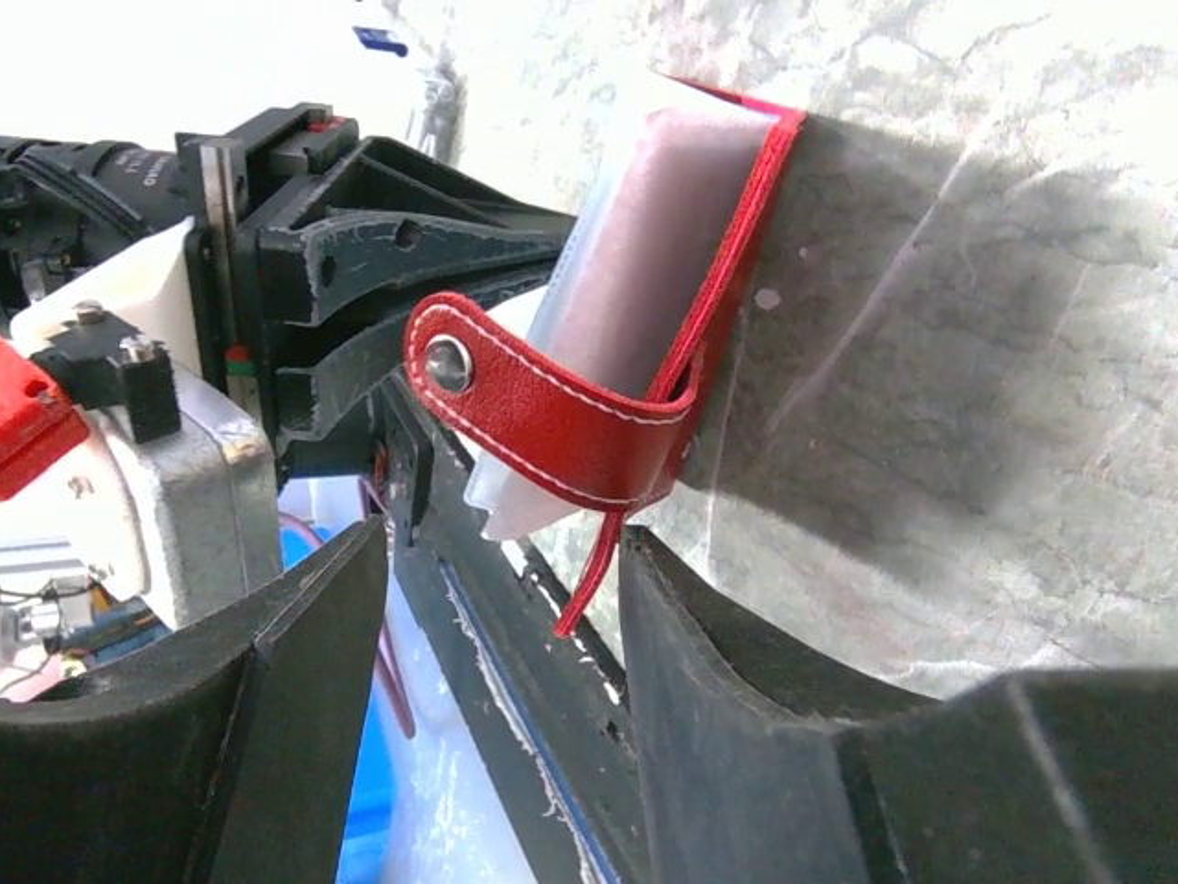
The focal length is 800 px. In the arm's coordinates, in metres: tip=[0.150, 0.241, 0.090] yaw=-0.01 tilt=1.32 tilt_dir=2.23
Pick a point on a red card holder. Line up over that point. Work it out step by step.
Red card holder: at (591, 441)
Where the gripper would land: (831, 519)
Error right in the picture ≈ 0.009 m (as if seen from straight overhead; perspective puts the point's pixel left of the landing spot)
Error up in the picture ≈ 0.018 m
Picture right, in the arm's axes = (cos(yaw), sin(yaw)) = (cos(-0.01), sin(-0.01)) = (1.000, -0.010)
Picture up, in the arm's axes = (-sin(yaw), cos(yaw)) = (0.010, 1.000)
Move = error right × picture right + error up × picture up = 0.009 × (1.000, -0.010) + 0.018 × (0.010, 1.000) = (0.009, 0.018) m
Target = tip + move = (0.150, 0.241) + (0.009, 0.018) = (0.159, 0.259) m
Length of the move = √(0.009² + 0.018²) = 0.02012 m
Lined up already (within 0.02 m)? 0.02012 ≥ 0.02, so no
